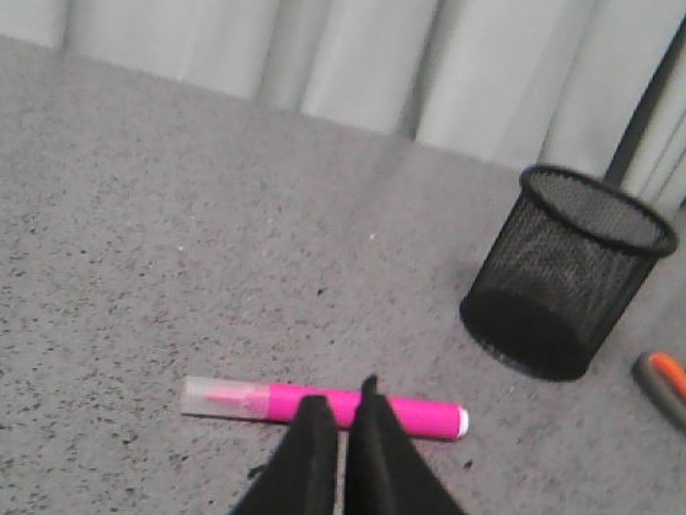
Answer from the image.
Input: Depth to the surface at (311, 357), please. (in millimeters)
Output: 355 mm
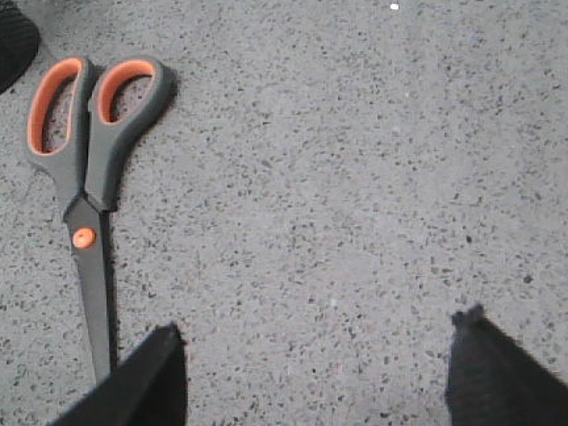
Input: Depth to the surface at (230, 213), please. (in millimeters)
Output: 291 mm
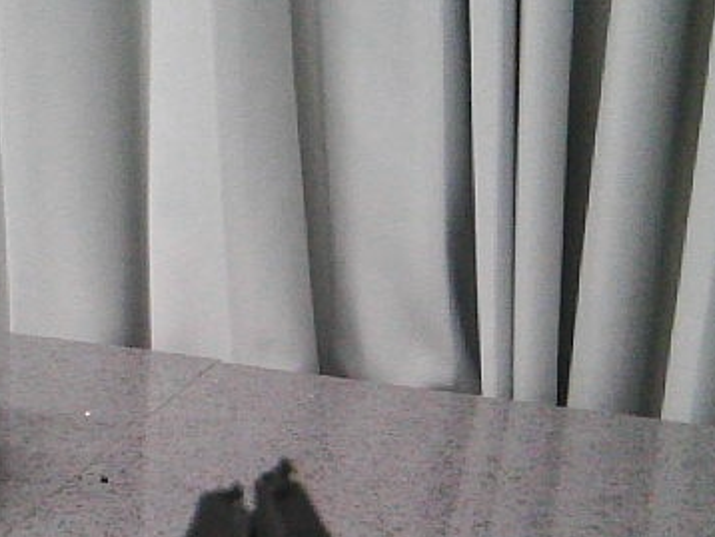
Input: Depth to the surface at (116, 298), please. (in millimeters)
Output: 740 mm
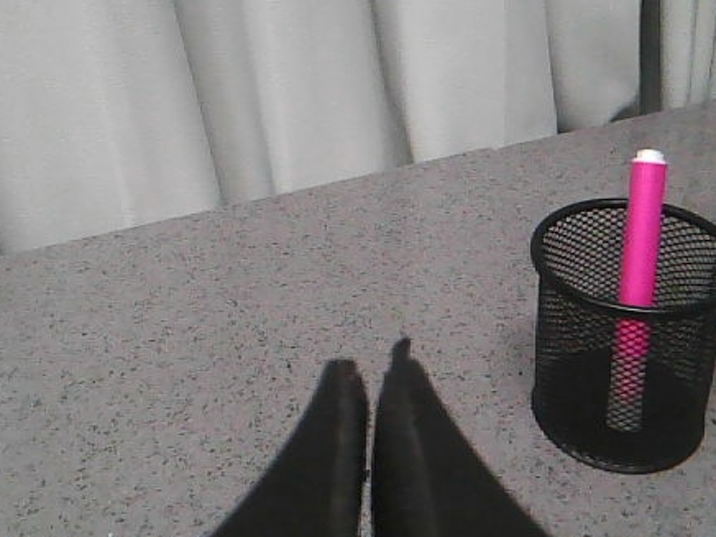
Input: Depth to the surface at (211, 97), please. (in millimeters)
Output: 578 mm
